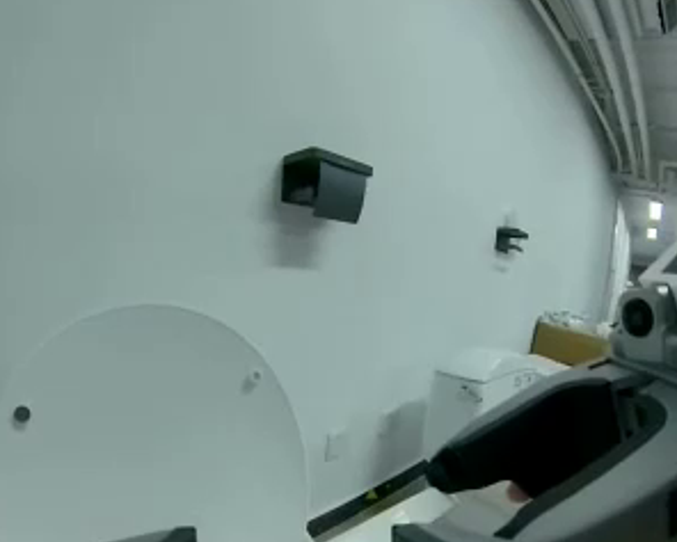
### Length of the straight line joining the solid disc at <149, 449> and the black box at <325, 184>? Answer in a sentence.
The solid disc at <149, 449> and the black box at <325, 184> are 57.9 centimeters apart.

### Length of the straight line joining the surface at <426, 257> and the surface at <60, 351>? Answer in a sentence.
The surface at <426, 257> and the surface at <60, 351> are 106.0 centimeters apart.

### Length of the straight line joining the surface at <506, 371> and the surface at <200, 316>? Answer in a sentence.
The surface at <506, 371> and the surface at <200, 316> are 93.1 centimeters apart.

